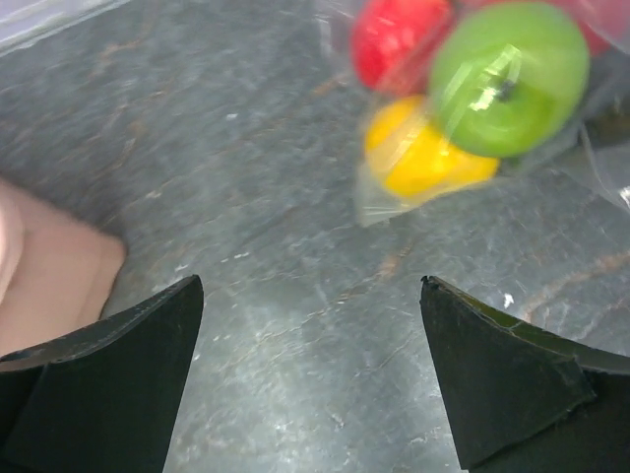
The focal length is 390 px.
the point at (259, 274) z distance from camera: 0.346 meters
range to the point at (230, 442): 0.340 meters
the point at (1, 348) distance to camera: 0.261 meters
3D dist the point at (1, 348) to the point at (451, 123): 0.325 meters
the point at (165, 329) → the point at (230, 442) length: 0.278 meters
